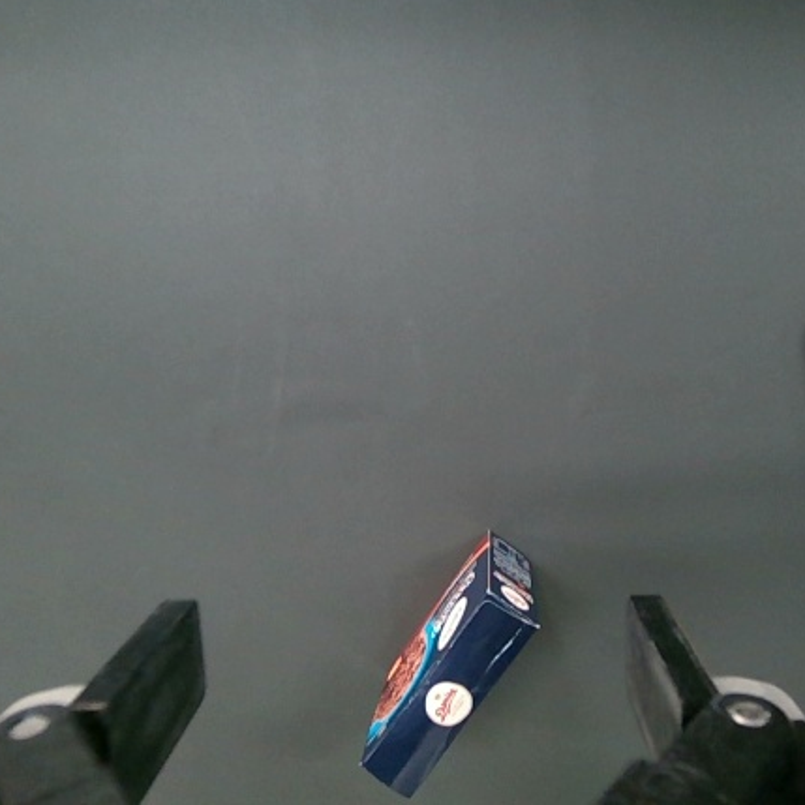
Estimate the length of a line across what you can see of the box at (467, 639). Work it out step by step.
Actual size ≈ 18.3 cm
Edges: (369, 770), (526, 561)
Size in pixels = sqrt((526 - 369)^2 + (770 - 561)^2) = 261 px
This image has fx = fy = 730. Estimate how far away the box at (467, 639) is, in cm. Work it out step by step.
Depth = focal length * actual size / size in pixels = 730 * 18.3 / 261 = 51.2 cm
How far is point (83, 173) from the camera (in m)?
0.575
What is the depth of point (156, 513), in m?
0.603
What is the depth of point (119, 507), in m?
0.604
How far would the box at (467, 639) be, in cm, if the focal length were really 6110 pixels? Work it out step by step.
Depth = focal length * actual size / size in pixels = 6110 * 18.3 / 261 = 428.4 cm
